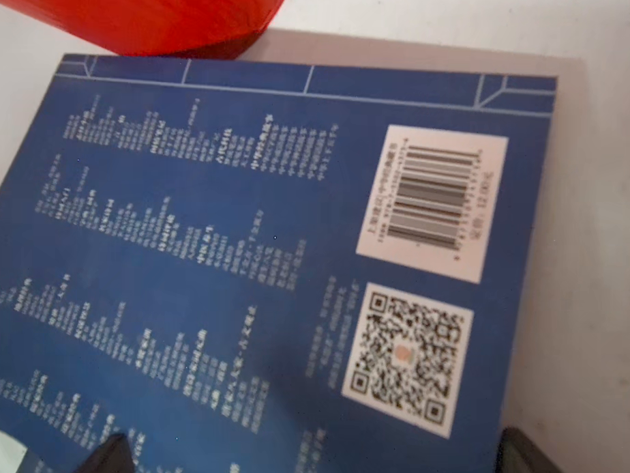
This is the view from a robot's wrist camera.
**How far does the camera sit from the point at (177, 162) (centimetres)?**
I'd say 14.6 centimetres.

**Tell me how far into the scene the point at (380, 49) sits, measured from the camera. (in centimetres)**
The point at (380, 49) sits about 14.4 centimetres away.

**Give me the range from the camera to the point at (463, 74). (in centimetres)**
Roughly 11.3 centimetres.

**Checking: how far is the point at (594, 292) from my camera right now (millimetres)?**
109 millimetres from the camera.

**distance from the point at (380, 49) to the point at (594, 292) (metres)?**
It's about 0.089 metres.

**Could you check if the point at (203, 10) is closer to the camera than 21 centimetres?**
yes

